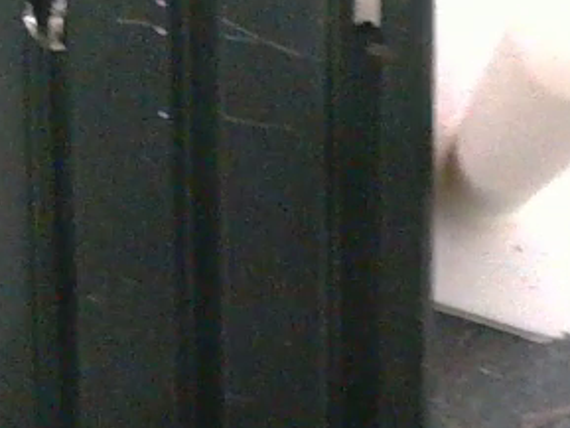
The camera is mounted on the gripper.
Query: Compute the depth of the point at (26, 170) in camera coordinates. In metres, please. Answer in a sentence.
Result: Looking through the camera, the point at (26, 170) is about 0.101 metres away.
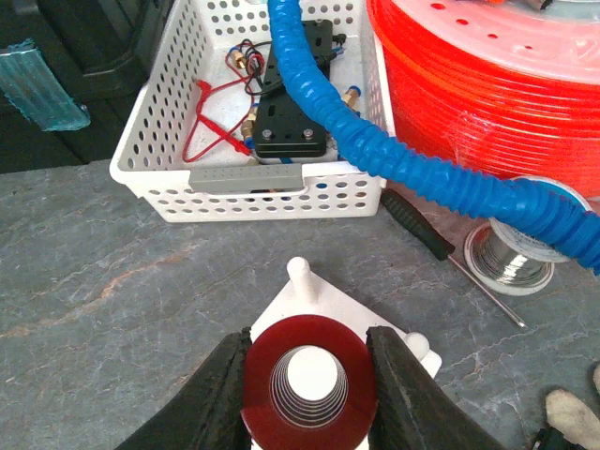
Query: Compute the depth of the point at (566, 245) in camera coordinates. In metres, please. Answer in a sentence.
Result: Looking through the camera, the point at (566, 245) is about 0.201 metres away.
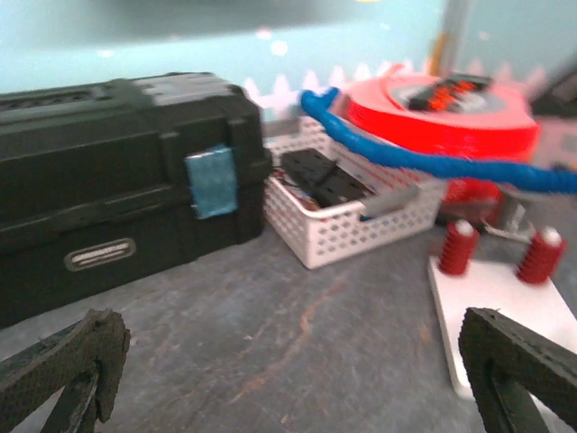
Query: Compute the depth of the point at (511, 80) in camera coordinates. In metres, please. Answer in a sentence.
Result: Looking through the camera, the point at (511, 80) is about 0.701 metres away.
